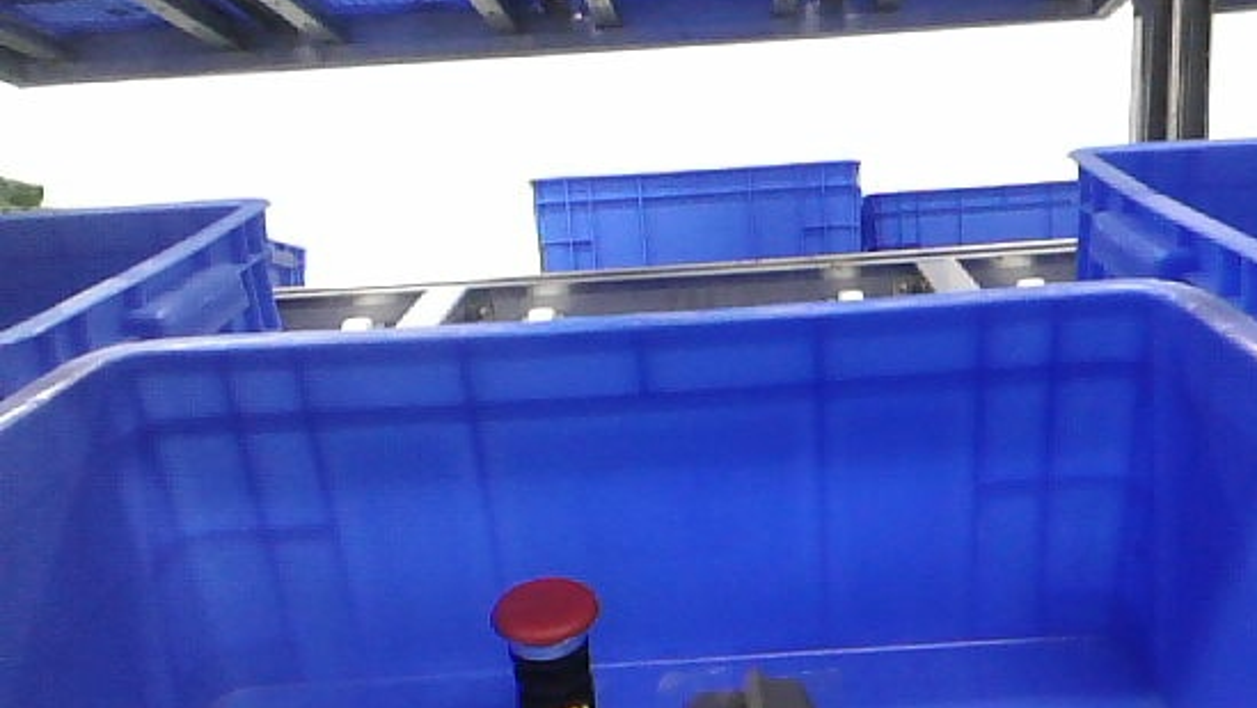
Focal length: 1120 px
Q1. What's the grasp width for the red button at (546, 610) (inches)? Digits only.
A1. 1.5

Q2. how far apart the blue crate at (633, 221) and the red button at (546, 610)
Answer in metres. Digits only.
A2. 1.116

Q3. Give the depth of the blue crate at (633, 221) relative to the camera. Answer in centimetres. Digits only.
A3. 146.3

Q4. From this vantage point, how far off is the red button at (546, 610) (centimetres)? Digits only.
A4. 41.0

